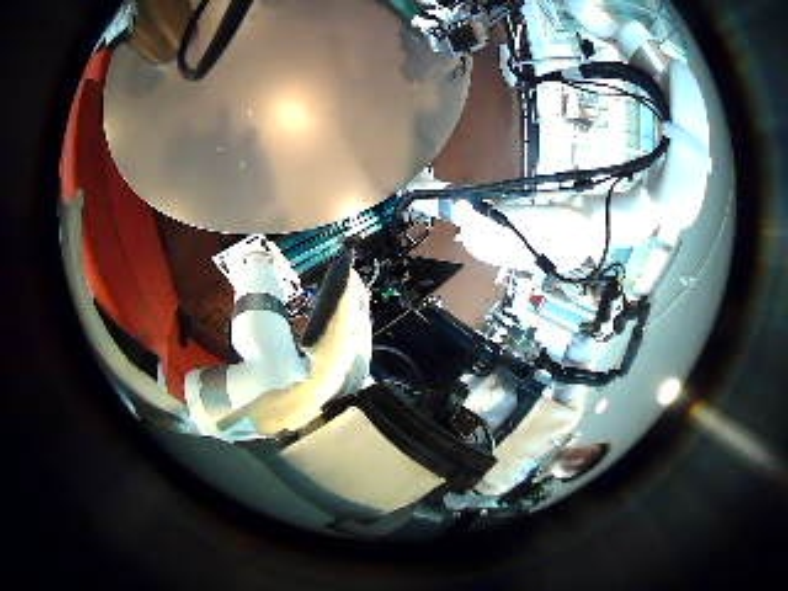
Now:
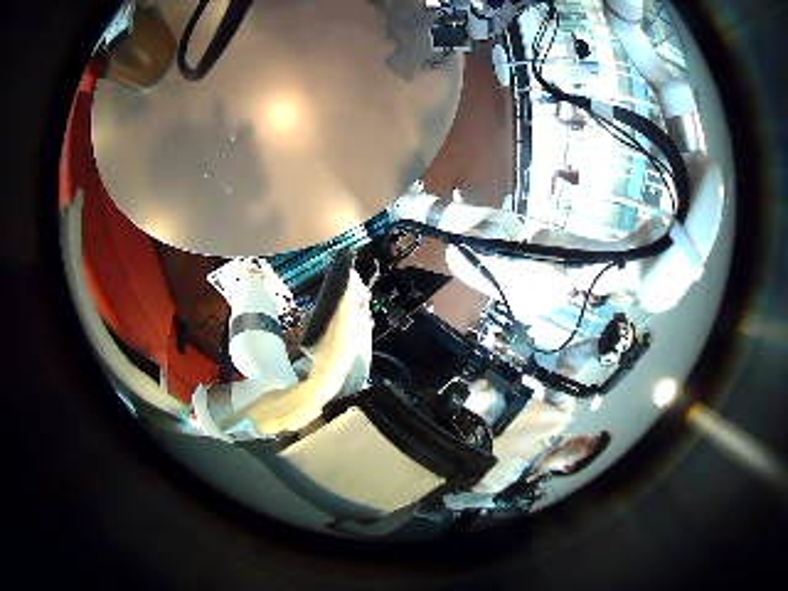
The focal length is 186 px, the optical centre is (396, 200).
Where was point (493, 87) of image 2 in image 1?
[501, 90]
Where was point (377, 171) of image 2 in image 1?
[389, 155]
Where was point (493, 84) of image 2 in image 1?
[501, 87]
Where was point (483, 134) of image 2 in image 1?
[491, 133]
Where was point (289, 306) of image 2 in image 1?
[295, 293]
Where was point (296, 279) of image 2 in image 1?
[304, 264]
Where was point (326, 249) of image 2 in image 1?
[336, 235]
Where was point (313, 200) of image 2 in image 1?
[326, 181]
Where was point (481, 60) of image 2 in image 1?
[487, 60]
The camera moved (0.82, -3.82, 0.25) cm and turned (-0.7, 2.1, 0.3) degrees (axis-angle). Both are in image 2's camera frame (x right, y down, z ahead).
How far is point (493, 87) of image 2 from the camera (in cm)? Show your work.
In image 1: (501, 90)
Lens distortion: too large to triangulate
Estimated depth: about 192.2 cm
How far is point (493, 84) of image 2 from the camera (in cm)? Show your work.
In image 1: (501, 87)
Lens distortion: too large to triangulate
Estimated depth: about 191.4 cm
